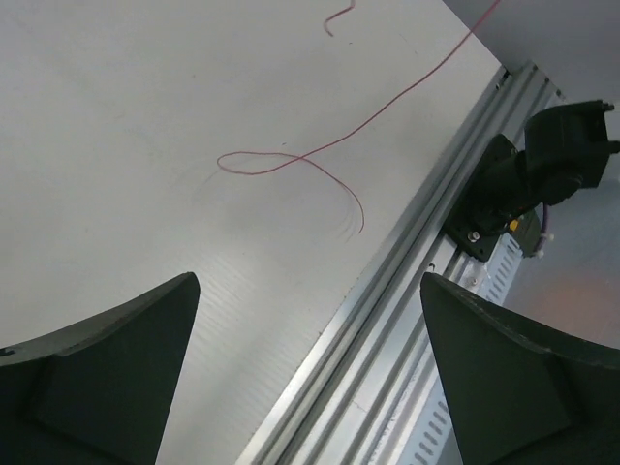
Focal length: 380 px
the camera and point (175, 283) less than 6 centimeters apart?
No.

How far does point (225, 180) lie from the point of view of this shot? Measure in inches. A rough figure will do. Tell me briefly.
The z-distance from the camera to point (225, 180) is 14 inches.

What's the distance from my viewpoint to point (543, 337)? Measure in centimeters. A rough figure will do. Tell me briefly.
The camera is separated from point (543, 337) by 8 centimeters.

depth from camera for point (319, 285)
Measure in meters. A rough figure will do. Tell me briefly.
Point (319, 285) lies at roughly 0.37 meters from the camera.

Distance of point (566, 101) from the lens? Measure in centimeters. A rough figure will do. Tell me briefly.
Relative to the camera, point (566, 101) sits at a depth of 65 centimeters.

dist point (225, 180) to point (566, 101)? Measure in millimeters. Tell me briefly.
Point (225, 180) and point (566, 101) sit about 629 millimeters from each other.

